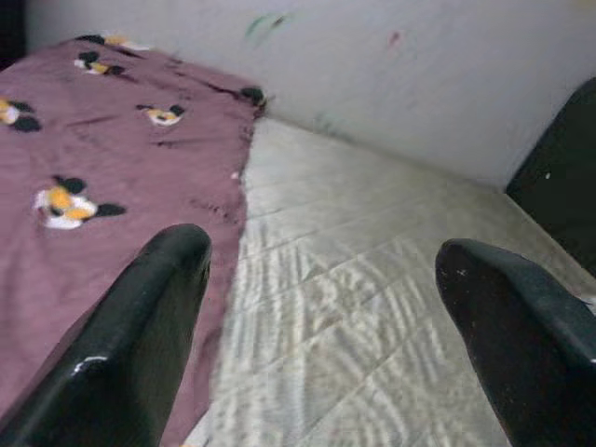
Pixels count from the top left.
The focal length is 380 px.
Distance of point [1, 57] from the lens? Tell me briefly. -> Seen from the camera, point [1, 57] lies at a depth of 105.4 centimetres.
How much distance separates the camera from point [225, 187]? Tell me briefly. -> In camera coordinates, point [225, 187] has a depth of 77.4 centimetres.
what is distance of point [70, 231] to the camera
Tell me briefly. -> The distance between the lens and point [70, 231] is 54.8 centimetres.
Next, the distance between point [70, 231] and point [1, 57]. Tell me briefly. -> The vector from point [70, 231] to point [1, 57] has a length of 85.7 centimetres.
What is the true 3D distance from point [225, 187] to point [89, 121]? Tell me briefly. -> The real-world distance between point [225, 187] and point [89, 121] is approximately 34.0 centimetres.
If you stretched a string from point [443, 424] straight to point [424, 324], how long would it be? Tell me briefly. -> The actual distance between point [443, 424] and point [424, 324] is close to 19.1 centimetres.
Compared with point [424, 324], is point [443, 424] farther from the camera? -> No.
